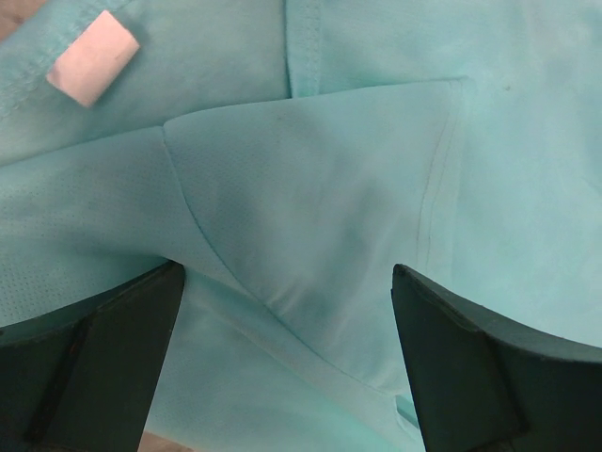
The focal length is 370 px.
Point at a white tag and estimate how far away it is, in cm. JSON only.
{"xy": [92, 61], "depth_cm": 11.6}
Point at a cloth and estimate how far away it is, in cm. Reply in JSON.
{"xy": [431, 146], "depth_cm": 17.9}
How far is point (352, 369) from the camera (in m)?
0.193
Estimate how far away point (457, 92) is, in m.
0.175
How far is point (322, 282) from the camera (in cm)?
17.3
